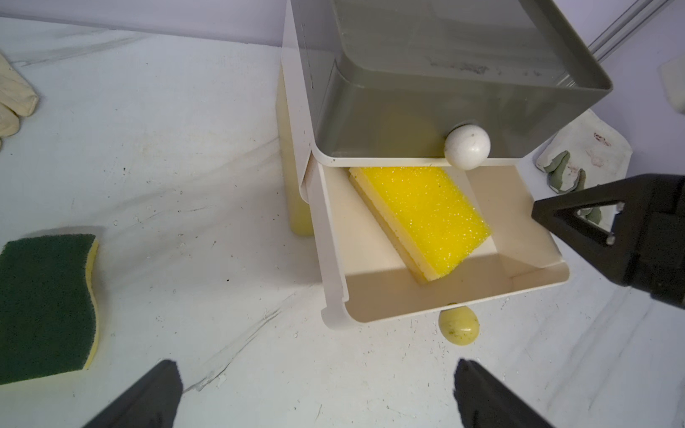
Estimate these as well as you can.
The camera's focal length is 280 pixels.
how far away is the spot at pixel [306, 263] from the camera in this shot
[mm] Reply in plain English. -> 320 millimetres or so.
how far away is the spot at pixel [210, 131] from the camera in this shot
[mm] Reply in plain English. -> 354 millimetres or so.
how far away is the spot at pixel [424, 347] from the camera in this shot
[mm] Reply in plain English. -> 321 millimetres or so.
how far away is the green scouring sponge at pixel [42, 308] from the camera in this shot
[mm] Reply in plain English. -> 213 millimetres or so.
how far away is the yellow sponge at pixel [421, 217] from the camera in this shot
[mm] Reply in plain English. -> 239 millimetres or so.
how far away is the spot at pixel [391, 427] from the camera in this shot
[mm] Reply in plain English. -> 278 millimetres or so.
